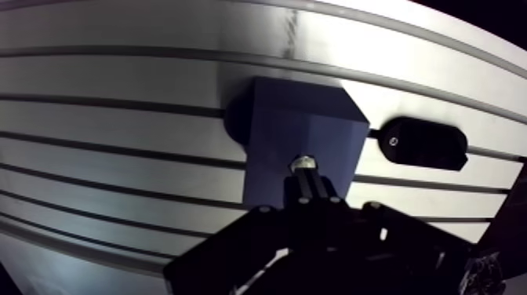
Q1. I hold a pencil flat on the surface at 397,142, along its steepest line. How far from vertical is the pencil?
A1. ~79 deg

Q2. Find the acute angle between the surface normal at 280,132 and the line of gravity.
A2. ~1 deg

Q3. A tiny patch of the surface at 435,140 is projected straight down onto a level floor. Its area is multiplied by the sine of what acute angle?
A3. ~46 deg

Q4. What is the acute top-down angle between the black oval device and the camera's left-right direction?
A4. ~1 deg

